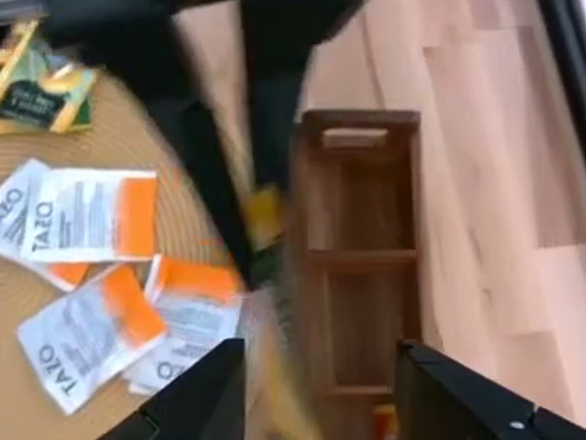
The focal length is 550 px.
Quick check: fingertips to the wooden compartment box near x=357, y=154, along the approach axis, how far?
268 mm
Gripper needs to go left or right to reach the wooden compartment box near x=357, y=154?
right
